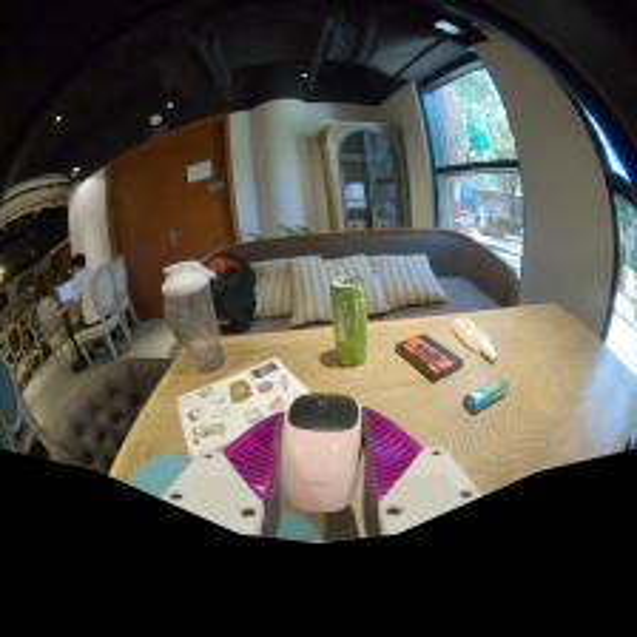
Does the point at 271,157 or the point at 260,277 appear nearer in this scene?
the point at 260,277

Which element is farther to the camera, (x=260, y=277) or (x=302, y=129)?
(x=302, y=129)

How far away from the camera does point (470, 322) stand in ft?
1.597

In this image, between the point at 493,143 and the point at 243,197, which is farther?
the point at 243,197

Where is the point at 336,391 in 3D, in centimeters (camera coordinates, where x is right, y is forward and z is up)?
(2.9, 38.7, -11.7)

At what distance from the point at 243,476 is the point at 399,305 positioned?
1140 millimetres

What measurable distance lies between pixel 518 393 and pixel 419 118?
254.2 cm

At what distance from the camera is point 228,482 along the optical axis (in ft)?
0.247

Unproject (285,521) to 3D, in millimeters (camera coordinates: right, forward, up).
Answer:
(-35, 193, -215)

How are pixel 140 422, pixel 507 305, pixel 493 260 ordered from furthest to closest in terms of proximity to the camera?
pixel 493 260, pixel 507 305, pixel 140 422

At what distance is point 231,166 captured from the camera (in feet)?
7.555

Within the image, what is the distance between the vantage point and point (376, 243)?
1.414 metres

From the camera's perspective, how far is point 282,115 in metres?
2.116

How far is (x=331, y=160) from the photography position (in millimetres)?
2101

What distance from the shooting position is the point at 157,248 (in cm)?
255.4

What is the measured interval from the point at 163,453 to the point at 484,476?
0.439m

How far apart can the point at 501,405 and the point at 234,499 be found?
0.395 meters

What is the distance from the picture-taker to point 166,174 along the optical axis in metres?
2.238

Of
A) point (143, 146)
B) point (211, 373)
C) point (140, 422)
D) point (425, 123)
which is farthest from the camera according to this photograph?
point (143, 146)

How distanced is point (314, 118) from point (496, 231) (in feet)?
7.498

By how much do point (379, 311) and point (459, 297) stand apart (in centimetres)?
45.2

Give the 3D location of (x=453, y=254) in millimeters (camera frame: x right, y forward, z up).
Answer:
(843, 1362, 397)

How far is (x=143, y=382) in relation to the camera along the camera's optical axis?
59.8 centimetres
